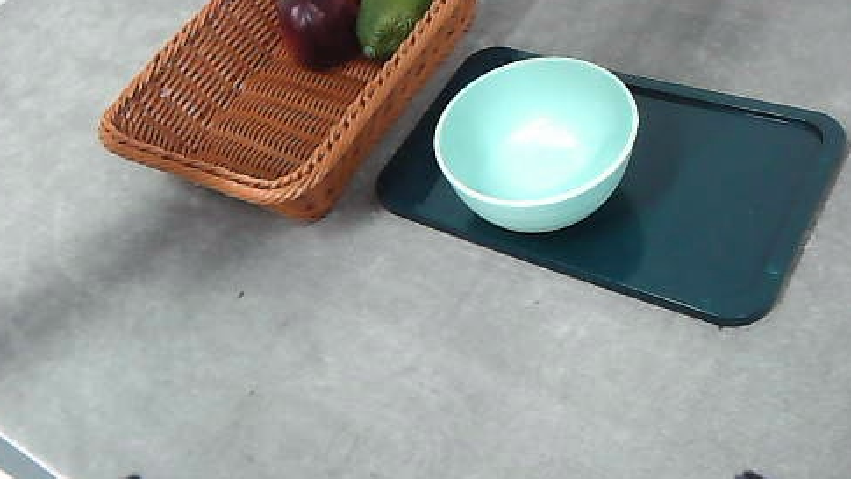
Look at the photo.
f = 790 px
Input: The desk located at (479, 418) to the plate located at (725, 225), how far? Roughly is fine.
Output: About 184 mm.
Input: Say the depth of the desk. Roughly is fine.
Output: About 435 mm.
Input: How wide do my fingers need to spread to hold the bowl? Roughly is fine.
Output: About 118 mm.
